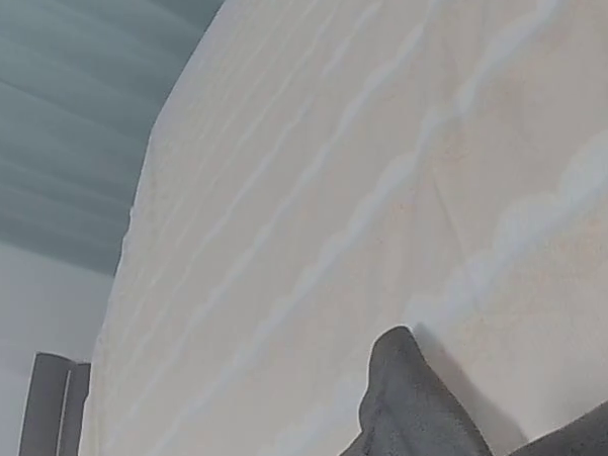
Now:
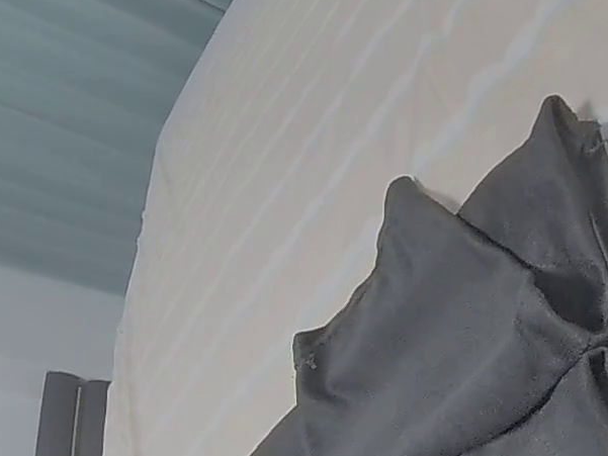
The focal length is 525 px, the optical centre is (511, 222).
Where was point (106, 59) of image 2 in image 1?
[107, 38]
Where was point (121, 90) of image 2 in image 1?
[122, 71]
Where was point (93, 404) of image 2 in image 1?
[82, 389]
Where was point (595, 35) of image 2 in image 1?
out of view
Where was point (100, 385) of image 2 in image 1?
[90, 370]
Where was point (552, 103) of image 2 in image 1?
out of view
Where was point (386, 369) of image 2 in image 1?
out of view
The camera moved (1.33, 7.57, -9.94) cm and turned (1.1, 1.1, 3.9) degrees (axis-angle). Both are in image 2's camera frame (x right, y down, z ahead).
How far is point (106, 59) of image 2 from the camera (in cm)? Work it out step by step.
Match in image 1: (107, 38)
Lens distortion: too large to triangulate
Estimated depth ≈ 138.2 cm
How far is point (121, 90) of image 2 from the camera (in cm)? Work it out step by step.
Match in image 1: (122, 71)
Lens distortion: too large to triangulate
Estimated depth ≈ 148.2 cm
